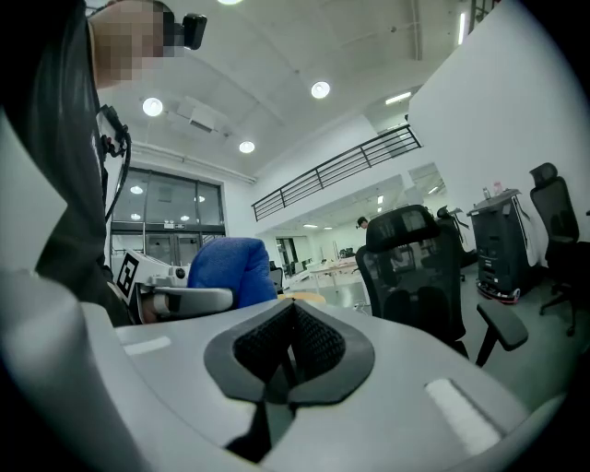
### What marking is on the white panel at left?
It has a blocky black-and-white square marker.

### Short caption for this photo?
Gripper's view of a bright office

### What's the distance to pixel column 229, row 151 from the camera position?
4.52 m.

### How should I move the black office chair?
Hold it by the backrest and push it slowly, keeping clear of people and furniture.

